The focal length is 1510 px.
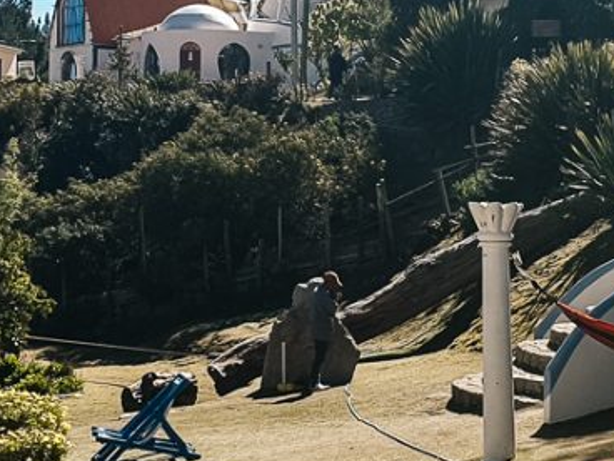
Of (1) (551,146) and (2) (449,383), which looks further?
(1) (551,146)

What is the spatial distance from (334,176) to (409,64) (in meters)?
3.54

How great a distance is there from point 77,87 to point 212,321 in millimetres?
17478

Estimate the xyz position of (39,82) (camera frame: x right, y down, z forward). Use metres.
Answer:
(-8.50, -4.69, 47.78)

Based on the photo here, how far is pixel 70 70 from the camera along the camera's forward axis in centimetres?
6327

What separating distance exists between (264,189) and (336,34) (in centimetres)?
1937

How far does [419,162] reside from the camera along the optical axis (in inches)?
1293

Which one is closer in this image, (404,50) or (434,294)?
(434,294)

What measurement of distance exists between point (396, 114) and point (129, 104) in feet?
29.4

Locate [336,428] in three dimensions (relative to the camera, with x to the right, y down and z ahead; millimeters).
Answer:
(271, 1843, 14066)

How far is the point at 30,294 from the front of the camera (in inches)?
804

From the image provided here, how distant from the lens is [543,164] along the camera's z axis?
23.3 metres

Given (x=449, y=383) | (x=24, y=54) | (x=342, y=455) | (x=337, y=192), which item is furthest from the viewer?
(x=24, y=54)

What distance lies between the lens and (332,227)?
101 feet

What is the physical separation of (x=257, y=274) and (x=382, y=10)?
16909 mm

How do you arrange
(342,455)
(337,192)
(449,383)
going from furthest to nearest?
(337,192)
(449,383)
(342,455)

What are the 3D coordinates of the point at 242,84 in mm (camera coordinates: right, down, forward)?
(-1843, -4180, 43222)

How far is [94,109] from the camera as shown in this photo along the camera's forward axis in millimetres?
41791

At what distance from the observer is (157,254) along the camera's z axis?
30427 millimetres

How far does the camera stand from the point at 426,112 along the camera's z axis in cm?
3245

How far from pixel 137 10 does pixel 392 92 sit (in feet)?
94.6

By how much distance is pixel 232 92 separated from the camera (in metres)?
42.7

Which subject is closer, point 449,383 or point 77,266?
point 449,383
